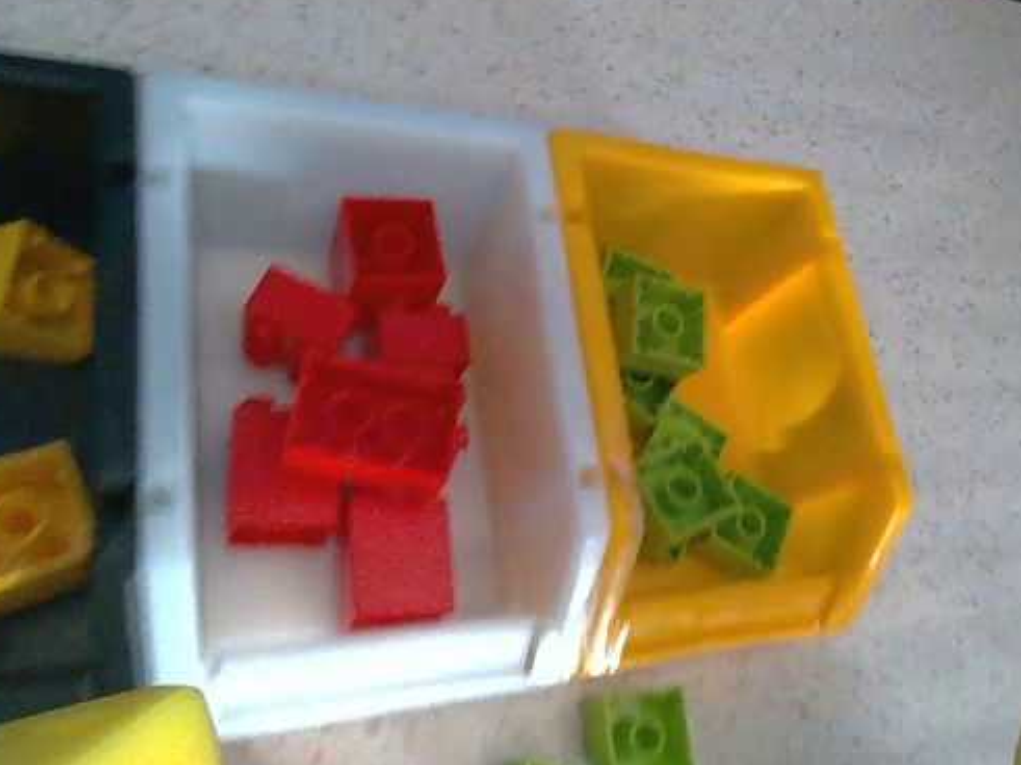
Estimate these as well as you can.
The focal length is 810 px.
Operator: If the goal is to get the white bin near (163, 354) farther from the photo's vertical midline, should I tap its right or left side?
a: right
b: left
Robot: a
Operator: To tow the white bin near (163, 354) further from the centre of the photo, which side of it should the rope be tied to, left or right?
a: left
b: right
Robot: a
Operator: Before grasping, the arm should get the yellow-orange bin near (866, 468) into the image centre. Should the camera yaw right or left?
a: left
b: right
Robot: b
